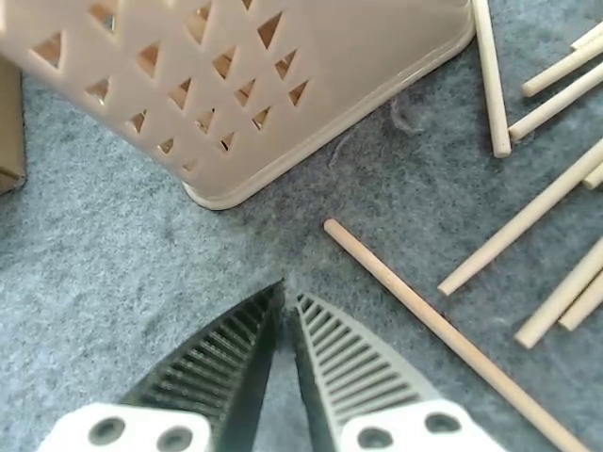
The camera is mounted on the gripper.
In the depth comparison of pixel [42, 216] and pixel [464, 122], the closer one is pixel [464, 122].
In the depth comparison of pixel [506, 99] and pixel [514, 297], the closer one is pixel [514, 297].
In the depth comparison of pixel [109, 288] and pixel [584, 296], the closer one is pixel [584, 296].
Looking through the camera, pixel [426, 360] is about 14 cm away.
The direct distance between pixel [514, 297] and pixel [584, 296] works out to 2 cm.
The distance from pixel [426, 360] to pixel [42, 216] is 19 cm.
